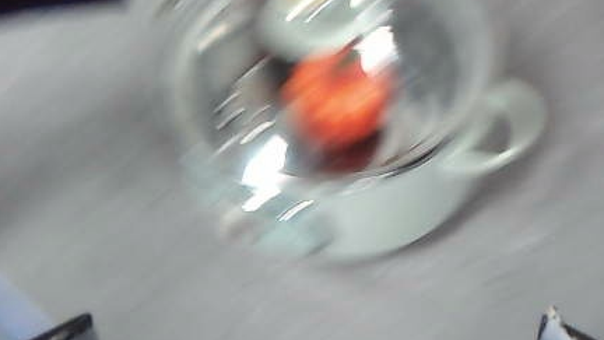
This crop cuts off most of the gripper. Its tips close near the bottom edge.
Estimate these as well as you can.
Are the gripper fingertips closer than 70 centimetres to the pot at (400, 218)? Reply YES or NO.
YES
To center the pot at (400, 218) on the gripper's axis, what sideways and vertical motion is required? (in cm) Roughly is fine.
6 centimetres right, 10 centimetres down
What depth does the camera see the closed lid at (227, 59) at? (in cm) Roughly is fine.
54 centimetres
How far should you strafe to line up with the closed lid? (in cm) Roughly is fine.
8 centimetres left
